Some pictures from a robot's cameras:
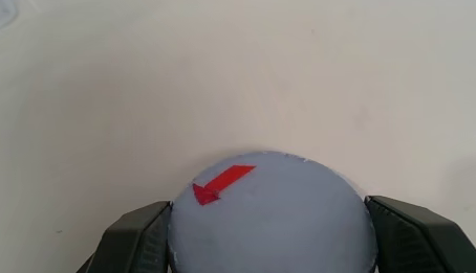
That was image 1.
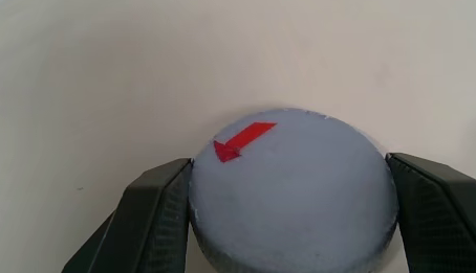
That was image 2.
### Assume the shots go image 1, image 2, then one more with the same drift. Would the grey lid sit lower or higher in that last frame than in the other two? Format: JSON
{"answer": "higher"}

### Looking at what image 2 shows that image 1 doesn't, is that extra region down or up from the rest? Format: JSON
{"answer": "down"}

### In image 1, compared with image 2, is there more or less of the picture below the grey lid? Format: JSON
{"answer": "less"}

